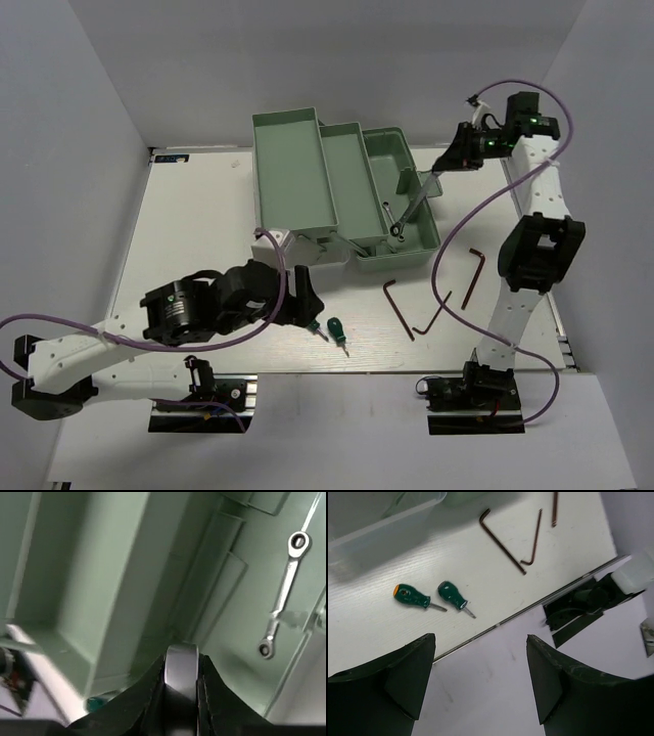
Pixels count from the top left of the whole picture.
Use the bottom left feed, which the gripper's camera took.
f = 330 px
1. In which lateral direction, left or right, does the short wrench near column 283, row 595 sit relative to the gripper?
right
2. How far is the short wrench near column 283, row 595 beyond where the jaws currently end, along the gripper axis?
16.7 centimeters
